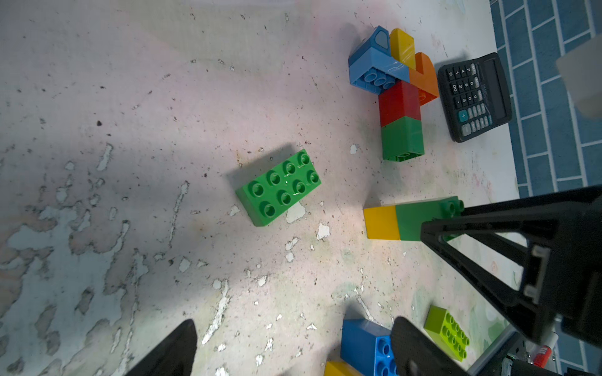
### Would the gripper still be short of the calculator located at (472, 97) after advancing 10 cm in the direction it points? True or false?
True.

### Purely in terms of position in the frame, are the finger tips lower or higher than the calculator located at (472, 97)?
Lower.

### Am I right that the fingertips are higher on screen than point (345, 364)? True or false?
True.

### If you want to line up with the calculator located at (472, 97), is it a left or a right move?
Right.

